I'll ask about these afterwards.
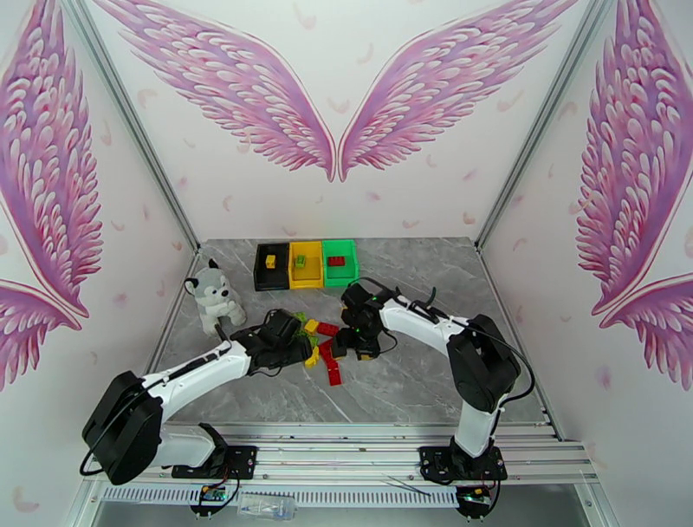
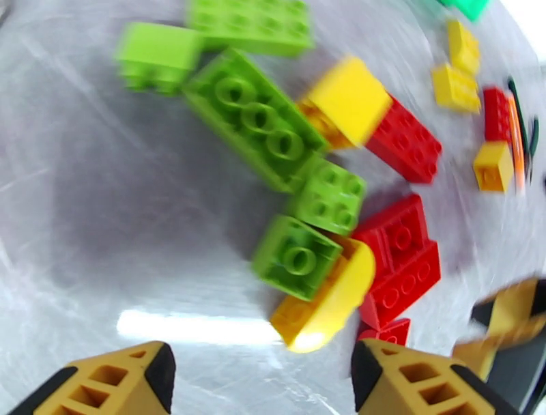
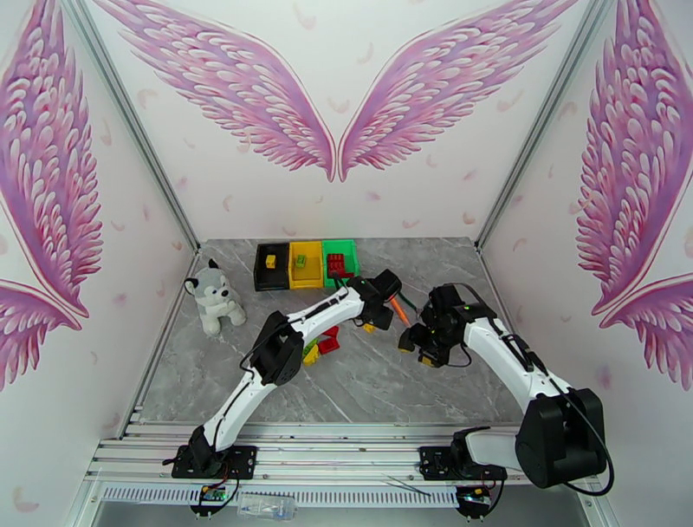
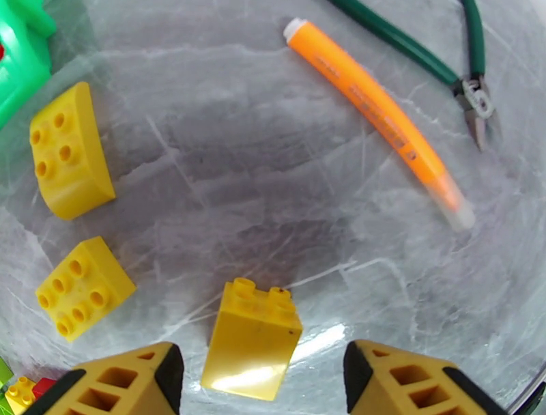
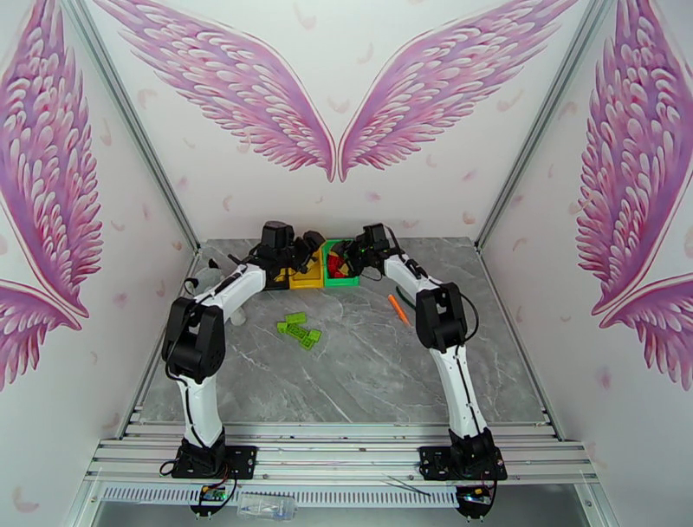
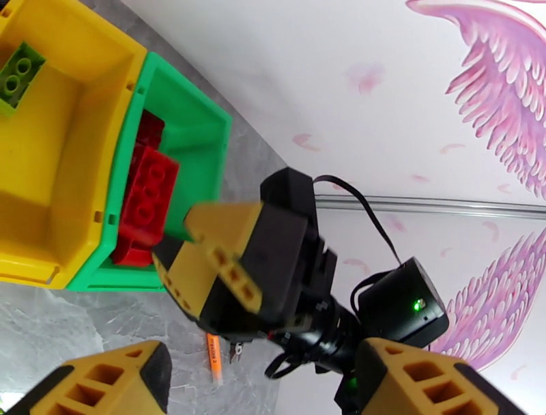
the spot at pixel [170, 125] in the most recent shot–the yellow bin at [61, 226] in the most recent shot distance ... 16cm
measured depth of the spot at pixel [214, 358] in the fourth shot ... 10cm
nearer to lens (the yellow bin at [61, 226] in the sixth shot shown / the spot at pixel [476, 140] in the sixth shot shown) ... the yellow bin at [61, 226] in the sixth shot shown
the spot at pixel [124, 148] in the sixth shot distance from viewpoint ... 16cm
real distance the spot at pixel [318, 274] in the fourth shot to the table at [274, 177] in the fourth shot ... 5cm
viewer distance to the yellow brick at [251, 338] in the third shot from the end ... 10cm
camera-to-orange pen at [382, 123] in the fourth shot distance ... 12cm
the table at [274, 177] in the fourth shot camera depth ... 12cm
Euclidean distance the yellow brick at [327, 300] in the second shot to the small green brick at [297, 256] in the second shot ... 3cm
